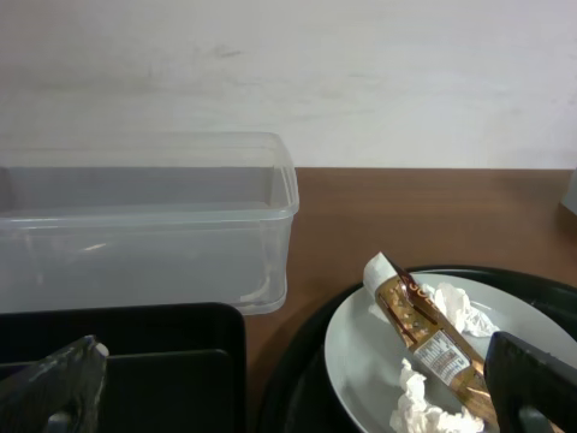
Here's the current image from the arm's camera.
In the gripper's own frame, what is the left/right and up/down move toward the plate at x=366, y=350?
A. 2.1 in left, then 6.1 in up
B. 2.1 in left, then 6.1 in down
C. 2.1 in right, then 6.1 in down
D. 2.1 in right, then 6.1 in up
C

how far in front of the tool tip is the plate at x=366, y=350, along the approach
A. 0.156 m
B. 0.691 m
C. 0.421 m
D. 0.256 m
A

